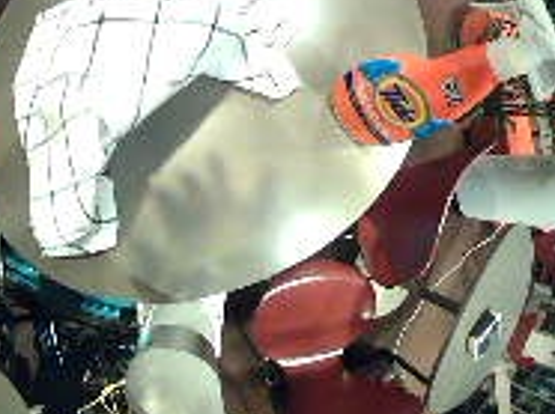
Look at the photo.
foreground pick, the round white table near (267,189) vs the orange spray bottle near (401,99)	The orange spray bottle.
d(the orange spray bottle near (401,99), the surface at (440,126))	5 cm.
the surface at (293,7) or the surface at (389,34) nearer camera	The surface at (293,7).
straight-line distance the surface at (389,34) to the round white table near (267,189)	38 cm.
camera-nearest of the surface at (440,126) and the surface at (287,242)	The surface at (440,126).
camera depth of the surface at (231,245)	29 cm.
